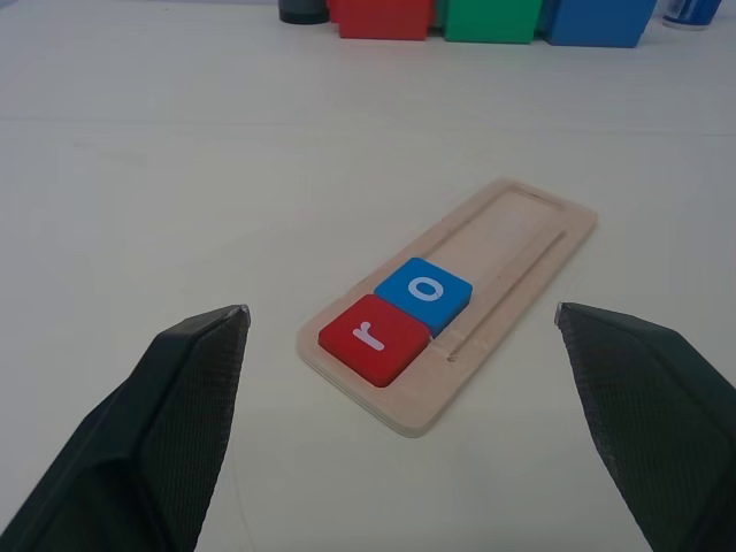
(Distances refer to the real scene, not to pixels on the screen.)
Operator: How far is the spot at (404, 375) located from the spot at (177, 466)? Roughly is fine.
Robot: approximately 4 in
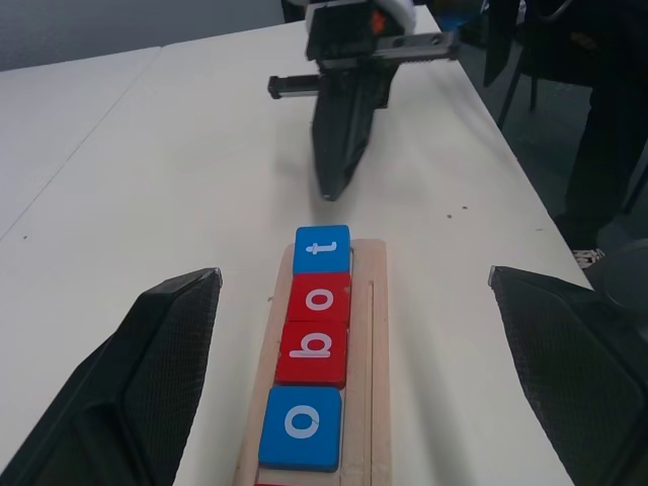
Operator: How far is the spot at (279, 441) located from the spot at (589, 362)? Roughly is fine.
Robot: approximately 4 in
